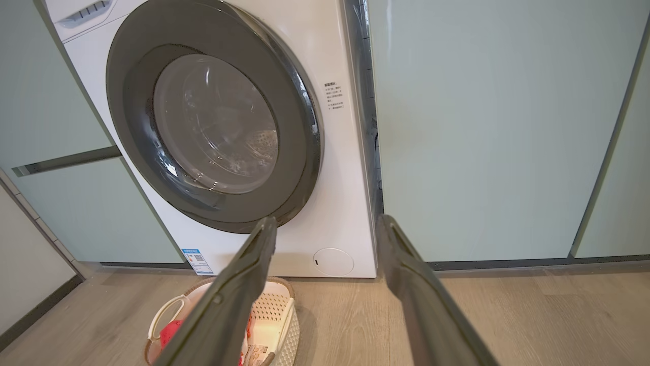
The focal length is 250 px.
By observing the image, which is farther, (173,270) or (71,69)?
(173,270)

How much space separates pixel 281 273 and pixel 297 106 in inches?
20.34

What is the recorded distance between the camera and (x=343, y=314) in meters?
0.63

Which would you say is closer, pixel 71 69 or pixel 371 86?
pixel 371 86

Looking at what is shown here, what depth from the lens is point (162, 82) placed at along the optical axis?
1.669 ft

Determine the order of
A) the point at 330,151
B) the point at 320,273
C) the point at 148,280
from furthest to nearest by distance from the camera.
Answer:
1. the point at 148,280
2. the point at 320,273
3. the point at 330,151

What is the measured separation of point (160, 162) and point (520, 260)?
2.955 feet

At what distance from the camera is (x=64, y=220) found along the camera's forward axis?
32.58 inches

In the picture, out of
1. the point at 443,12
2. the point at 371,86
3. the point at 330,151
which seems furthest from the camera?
the point at 330,151

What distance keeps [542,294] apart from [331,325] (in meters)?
0.52

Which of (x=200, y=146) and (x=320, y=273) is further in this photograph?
(x=320, y=273)

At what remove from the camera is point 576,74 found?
386 millimetres

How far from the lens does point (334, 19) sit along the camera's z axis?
395mm

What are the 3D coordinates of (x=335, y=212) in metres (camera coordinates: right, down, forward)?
(0.028, 0.069, 0.588)

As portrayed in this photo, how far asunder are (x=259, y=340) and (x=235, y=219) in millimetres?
302

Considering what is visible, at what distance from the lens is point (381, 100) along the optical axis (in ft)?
1.48

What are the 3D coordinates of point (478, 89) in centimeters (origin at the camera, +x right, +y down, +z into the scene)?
(26.5, -16.3, 41.9)

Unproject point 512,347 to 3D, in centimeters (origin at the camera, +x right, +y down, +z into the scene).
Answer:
(38.6, 33.7, 49.3)

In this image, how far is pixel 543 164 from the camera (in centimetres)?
46.5

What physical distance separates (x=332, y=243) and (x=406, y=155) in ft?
0.96

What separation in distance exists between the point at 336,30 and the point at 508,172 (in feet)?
1.38

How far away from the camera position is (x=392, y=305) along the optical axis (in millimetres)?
631

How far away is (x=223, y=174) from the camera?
62.0 cm
